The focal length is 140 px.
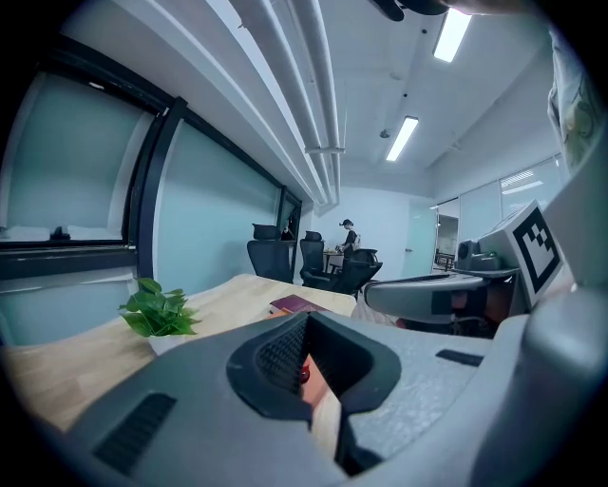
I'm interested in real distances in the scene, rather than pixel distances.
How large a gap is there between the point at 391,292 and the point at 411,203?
169.33 inches

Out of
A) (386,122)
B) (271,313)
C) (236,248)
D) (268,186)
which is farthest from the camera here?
(386,122)

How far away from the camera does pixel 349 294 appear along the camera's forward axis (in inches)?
52.56

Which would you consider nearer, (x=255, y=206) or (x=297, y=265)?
(x=255, y=206)

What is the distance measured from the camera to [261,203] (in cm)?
171.6

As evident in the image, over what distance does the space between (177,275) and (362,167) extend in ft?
14.125

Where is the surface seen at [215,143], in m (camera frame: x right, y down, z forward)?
(-0.718, -0.790, 0.893)

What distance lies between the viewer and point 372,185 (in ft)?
11.365

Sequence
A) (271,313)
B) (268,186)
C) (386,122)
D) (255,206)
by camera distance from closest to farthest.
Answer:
(271,313) → (255,206) → (268,186) → (386,122)

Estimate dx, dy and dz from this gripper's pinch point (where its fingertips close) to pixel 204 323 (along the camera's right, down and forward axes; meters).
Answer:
(-0.357, 0.228, 0.288)

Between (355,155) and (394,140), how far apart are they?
1554 mm

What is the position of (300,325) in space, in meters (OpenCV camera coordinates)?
(-0.004, 0.060, 0.095)

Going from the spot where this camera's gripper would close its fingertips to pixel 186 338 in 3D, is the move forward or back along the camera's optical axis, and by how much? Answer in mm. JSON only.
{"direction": "forward", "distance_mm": 198}

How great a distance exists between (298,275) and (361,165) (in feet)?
10.928

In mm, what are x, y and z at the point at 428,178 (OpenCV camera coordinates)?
(3442, -1798, 3086)

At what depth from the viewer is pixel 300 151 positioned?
1491 millimetres

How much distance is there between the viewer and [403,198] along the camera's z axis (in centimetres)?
328.1

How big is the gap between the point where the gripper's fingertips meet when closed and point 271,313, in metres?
0.533

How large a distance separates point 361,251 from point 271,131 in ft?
4.293

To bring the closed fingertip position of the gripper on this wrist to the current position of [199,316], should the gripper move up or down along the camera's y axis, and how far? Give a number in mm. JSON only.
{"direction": "down", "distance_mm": 221}

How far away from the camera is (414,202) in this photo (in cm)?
321.0

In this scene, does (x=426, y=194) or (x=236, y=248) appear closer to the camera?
(x=236, y=248)

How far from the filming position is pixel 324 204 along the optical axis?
12.318 feet

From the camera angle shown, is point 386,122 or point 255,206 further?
point 386,122

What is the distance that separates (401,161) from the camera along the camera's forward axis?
3.224 metres

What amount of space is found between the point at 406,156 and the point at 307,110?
11.285 ft

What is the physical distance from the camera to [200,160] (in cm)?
82.0
